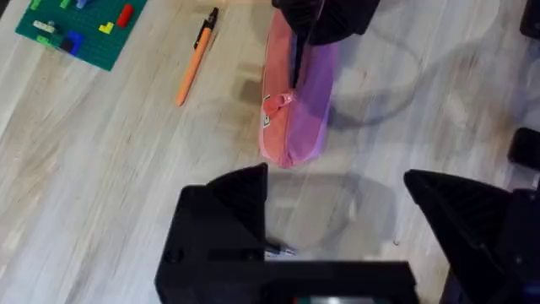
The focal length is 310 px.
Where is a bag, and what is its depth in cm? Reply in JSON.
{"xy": [295, 109], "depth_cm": 31.1}
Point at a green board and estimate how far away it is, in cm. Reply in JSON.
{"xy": [102, 46], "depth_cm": 43.2}
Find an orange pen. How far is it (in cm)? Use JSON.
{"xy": [201, 43], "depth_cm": 41.9}
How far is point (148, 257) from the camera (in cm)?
38.5
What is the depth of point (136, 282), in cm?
38.1
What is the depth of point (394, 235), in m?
0.373
